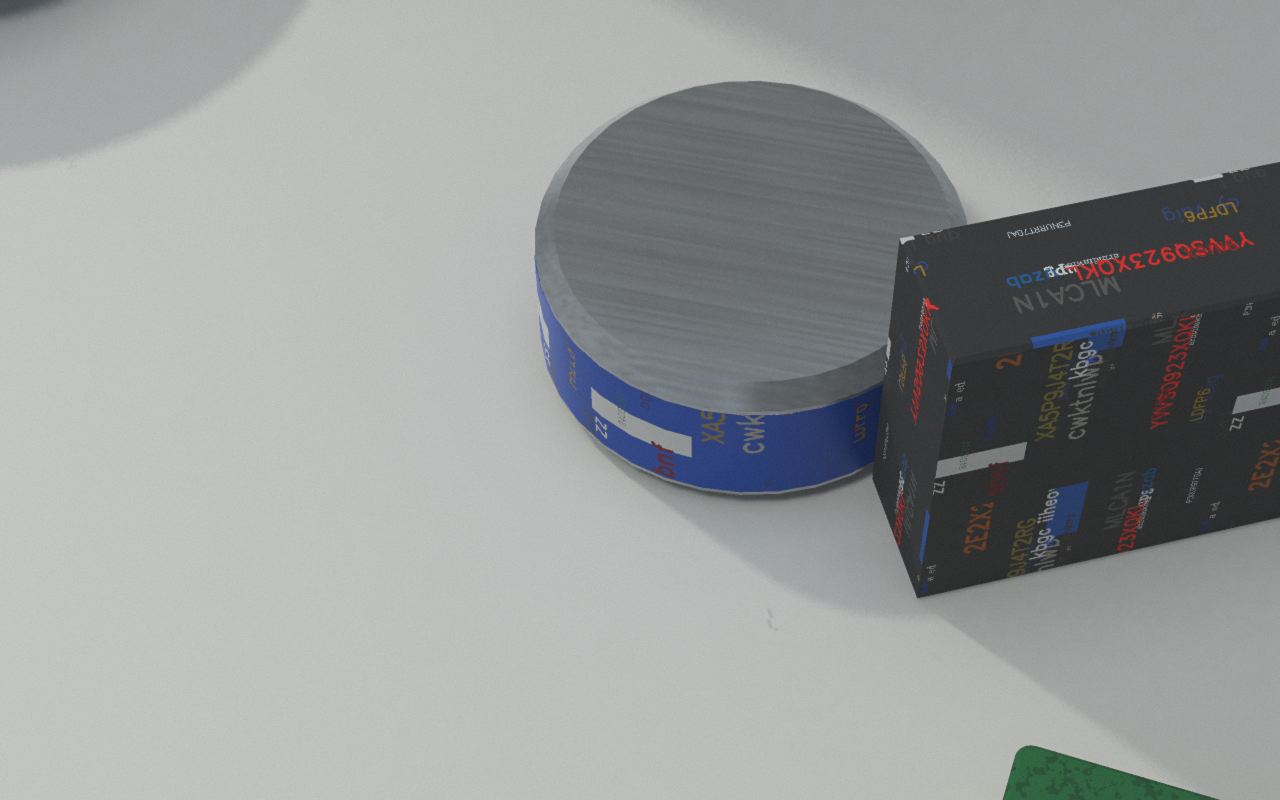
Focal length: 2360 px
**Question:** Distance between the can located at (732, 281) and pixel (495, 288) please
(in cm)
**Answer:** 6.6 centimeters

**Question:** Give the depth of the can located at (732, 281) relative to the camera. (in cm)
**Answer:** 44.9 centimeters

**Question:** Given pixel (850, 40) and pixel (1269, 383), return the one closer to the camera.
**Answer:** pixel (1269, 383)

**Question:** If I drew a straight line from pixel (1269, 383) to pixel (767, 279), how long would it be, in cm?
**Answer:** 9.5 centimeters

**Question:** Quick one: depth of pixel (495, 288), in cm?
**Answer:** 49.4 centimeters

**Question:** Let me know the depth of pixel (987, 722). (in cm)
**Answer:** 43.2 centimeters

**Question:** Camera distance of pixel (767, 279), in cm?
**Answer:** 45.0 centimeters

